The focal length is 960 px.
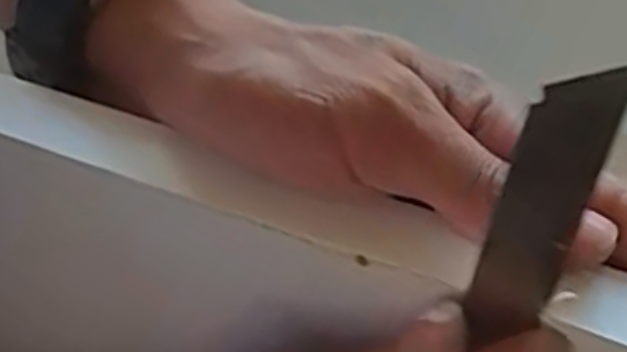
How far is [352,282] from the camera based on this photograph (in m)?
0.215

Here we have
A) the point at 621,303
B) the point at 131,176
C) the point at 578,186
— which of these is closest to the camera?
the point at 578,186

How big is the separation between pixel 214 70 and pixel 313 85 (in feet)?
0.084

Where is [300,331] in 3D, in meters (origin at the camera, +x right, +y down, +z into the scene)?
(-0.003, 0.038, 0.239)

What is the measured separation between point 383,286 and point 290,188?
0.030 metres

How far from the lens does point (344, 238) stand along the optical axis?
0.212m

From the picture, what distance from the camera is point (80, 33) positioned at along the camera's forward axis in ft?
0.804

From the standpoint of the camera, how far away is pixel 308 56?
216 mm

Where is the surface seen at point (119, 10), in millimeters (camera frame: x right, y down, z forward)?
(-47, -41, 239)

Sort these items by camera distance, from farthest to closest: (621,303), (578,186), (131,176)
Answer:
1. (131,176)
2. (621,303)
3. (578,186)

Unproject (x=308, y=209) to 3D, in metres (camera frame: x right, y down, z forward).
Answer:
(-0.001, 0.007, 0.215)

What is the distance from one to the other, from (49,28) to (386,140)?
0.319 ft

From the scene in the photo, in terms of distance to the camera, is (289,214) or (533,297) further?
(289,214)

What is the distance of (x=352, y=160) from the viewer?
8.18 inches

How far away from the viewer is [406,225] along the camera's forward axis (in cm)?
21.4

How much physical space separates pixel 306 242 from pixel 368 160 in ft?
0.076

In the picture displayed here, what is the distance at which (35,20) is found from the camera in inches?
9.80

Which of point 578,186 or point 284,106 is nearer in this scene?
point 578,186

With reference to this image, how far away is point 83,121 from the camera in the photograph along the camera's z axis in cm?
23.5

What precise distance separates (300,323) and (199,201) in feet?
0.136

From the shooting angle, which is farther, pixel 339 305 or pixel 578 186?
pixel 339 305

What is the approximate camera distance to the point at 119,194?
229 millimetres
